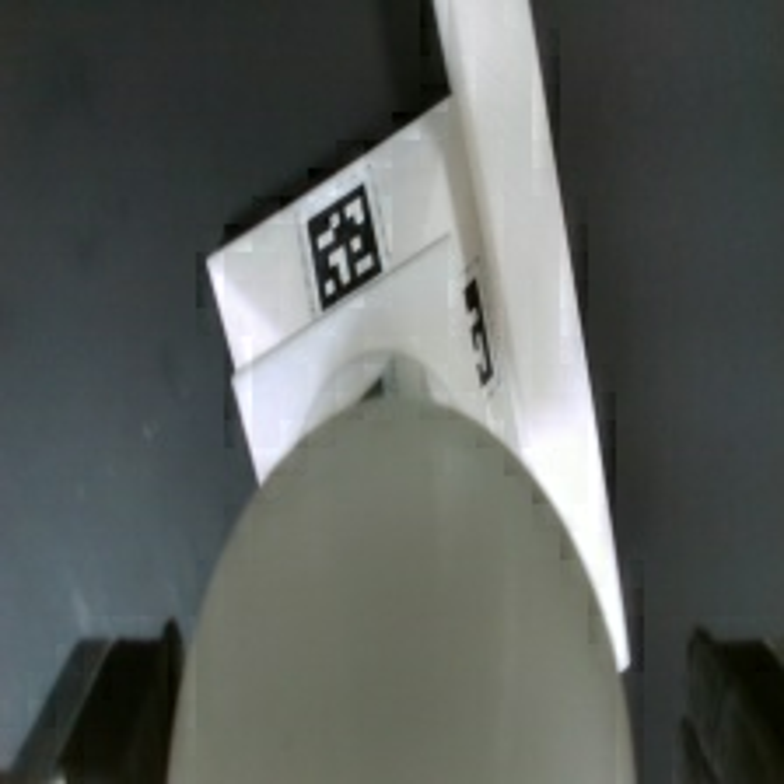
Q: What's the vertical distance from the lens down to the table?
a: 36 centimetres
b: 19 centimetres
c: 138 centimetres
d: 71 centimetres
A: b
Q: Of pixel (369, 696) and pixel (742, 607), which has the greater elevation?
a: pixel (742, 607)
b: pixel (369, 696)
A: b
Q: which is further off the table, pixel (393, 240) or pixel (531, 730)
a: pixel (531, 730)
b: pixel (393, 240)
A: a
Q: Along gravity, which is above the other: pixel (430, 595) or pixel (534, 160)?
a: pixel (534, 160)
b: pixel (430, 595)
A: b
